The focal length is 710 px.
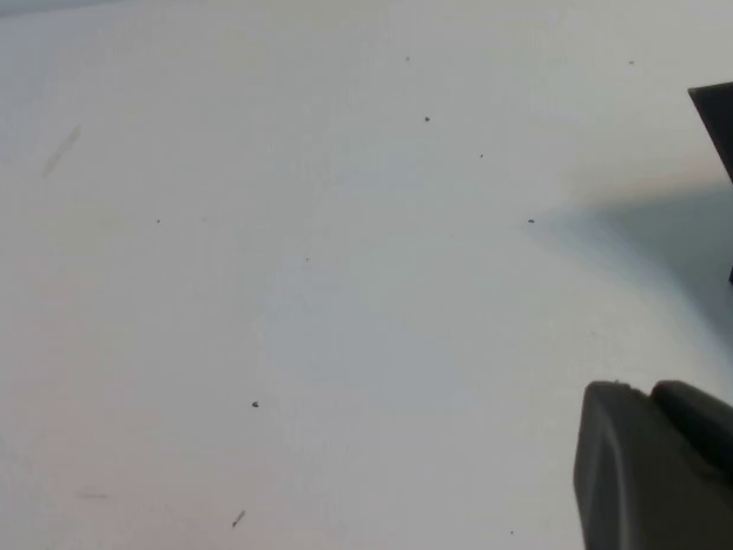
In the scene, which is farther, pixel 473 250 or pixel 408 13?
pixel 408 13

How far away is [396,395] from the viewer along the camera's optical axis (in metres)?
0.28

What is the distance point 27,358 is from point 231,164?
15.0cm

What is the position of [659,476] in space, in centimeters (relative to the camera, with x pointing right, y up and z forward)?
(3.0, -2.1, 7.4)

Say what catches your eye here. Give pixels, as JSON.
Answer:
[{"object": "case", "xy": [728, 145]}]

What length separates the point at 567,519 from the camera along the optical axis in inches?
8.99

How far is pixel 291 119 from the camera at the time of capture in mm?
426

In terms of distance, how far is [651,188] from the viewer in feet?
1.11

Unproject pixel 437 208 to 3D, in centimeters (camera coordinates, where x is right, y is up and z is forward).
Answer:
(3.5, 3.3, 35.2)

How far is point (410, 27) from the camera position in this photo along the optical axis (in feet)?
1.61

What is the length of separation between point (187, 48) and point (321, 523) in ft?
1.23

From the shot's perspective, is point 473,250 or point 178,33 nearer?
point 473,250

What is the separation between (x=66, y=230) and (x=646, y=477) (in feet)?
1.17

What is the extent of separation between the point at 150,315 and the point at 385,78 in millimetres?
217

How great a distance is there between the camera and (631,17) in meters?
0.46

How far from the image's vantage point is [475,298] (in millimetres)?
304

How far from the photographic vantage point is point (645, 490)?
69 millimetres

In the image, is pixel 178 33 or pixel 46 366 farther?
pixel 178 33
